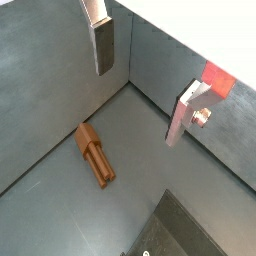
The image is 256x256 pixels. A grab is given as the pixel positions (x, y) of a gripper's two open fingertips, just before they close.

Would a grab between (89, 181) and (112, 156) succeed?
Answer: Yes

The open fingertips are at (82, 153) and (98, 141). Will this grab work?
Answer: No

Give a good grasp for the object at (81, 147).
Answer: [[78, 157], [102, 138]]

